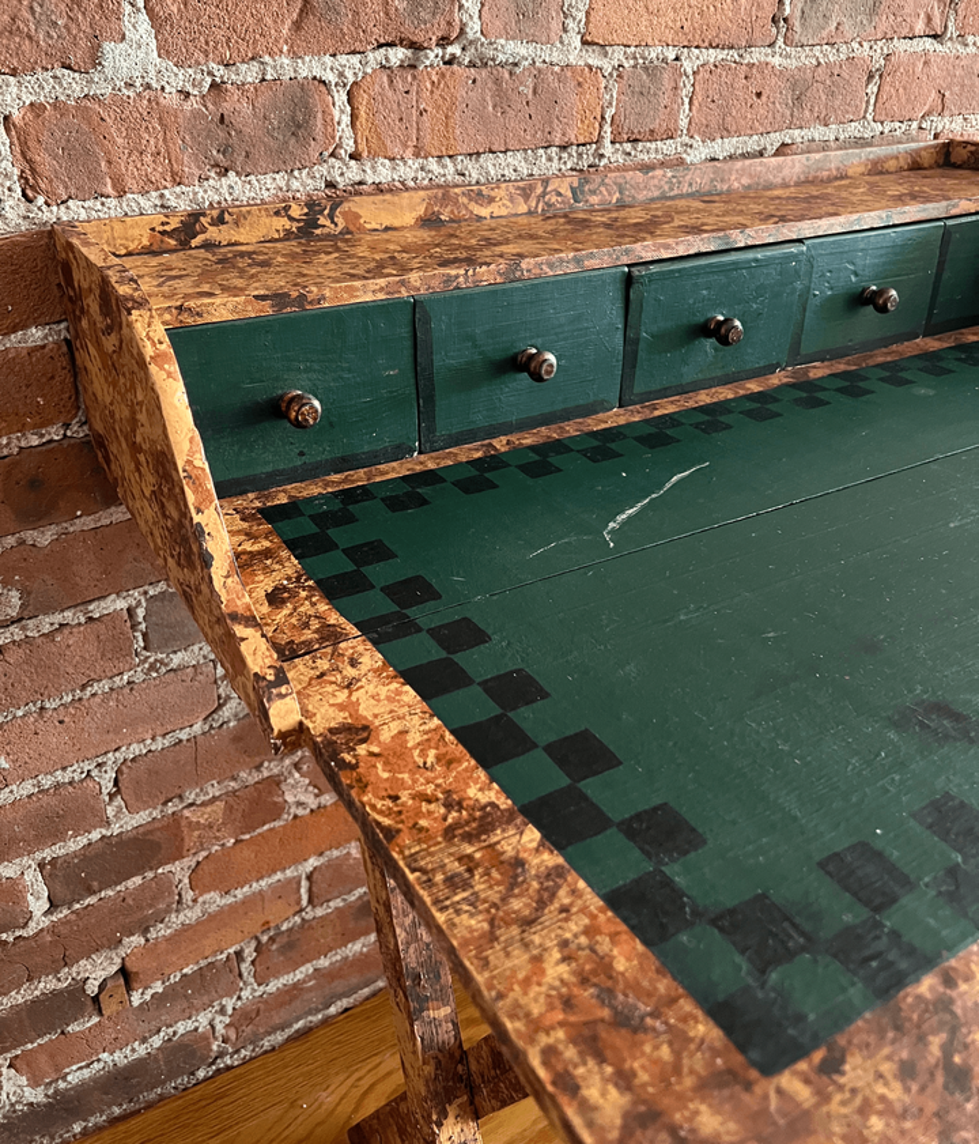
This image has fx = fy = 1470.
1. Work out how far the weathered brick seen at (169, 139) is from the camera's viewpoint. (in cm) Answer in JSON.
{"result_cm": 86.1}
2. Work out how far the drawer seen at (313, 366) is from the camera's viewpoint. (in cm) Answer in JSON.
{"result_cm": 81.8}
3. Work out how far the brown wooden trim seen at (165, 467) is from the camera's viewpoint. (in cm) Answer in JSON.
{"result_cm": 71.8}
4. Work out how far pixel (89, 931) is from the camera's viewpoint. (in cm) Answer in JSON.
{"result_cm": 105.0}
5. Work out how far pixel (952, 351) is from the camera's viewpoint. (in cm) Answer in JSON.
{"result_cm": 105.8}
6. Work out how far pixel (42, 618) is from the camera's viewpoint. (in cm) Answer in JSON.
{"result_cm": 94.5}
